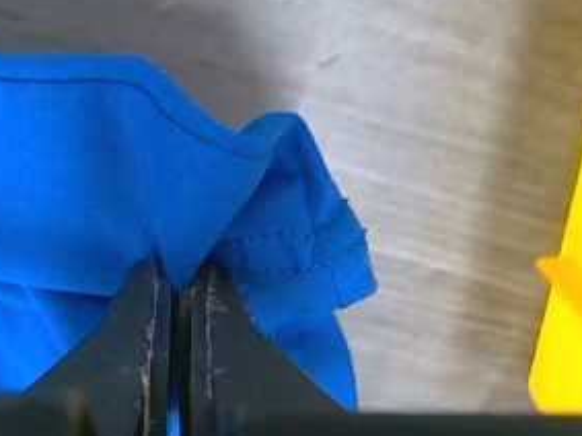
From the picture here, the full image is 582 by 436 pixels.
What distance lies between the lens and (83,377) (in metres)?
0.09

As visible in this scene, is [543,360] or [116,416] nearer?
[116,416]

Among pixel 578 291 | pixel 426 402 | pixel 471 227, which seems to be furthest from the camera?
pixel 426 402

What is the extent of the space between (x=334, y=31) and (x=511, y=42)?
42 mm

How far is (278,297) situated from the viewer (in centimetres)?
15.7

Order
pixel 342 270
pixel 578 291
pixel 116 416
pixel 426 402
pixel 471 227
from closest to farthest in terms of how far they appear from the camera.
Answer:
pixel 116 416
pixel 342 270
pixel 578 291
pixel 471 227
pixel 426 402

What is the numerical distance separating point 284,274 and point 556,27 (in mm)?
92

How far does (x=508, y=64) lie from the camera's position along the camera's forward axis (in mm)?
196

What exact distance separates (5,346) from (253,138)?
81 millimetres

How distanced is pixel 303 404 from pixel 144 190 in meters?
0.07

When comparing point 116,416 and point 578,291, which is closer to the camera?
point 116,416

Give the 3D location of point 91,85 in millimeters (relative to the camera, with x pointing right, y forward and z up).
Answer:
(-36, 141, 24)

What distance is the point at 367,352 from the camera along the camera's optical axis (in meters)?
0.23

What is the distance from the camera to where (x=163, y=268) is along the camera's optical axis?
0.14 metres

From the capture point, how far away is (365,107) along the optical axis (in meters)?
0.20

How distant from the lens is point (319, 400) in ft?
0.28

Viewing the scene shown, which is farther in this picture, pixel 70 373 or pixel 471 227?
pixel 471 227

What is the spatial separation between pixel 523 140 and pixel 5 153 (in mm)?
126

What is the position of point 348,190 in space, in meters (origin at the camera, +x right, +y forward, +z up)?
(0.014, 0.203, 0.007)

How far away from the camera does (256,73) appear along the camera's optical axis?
0.19m

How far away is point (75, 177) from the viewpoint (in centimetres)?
14.6

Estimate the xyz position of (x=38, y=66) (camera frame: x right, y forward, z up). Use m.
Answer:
(-0.045, 0.139, 0.027)

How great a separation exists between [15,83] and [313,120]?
7.7 cm
